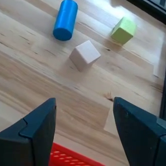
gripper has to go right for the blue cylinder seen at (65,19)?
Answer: no
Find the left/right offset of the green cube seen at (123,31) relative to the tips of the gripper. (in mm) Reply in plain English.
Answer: The left/right gap between the gripper fingers and the green cube seen at (123,31) measures 77 millimetres to the right.
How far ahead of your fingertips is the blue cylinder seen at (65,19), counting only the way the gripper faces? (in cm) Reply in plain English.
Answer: The approach depth from the fingertips to the blue cylinder seen at (65,19) is about 16.4 centimetres.
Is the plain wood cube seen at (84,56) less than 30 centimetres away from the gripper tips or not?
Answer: yes
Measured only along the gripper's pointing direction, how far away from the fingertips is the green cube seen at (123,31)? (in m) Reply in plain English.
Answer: Only counting the approach direction, the green cube seen at (123,31) is forward of the fingertip plane by 0.190 metres.
